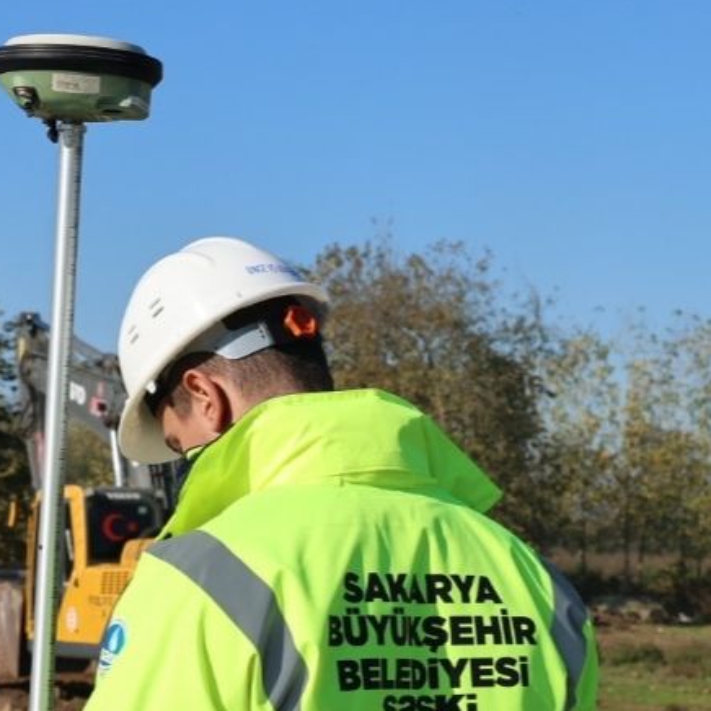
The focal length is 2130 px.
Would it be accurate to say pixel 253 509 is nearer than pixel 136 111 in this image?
Yes

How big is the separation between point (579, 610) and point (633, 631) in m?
41.5

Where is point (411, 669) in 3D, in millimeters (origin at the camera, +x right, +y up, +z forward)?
(71, -399, 2689)

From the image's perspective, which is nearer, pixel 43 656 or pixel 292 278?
pixel 292 278

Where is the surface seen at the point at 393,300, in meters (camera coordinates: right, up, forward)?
(0.89, 1.25, 49.23)

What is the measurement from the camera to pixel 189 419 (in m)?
3.05

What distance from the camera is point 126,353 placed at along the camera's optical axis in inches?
125

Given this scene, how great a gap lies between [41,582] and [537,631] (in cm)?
132

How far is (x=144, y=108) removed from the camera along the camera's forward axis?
161 inches

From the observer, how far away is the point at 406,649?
8.83ft

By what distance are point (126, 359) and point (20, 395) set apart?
18.5 m

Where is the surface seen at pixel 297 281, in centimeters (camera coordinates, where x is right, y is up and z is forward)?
(-8, 11, 312)

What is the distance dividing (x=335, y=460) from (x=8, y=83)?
1523mm

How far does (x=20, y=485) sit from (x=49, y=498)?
88.6 feet

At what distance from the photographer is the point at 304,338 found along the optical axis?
3.06 m

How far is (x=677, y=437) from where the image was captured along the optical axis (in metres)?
64.7

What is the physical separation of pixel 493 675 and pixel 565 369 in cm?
5807

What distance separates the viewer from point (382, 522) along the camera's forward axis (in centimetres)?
275

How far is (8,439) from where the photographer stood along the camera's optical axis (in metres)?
30.3

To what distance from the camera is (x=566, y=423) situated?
6415cm
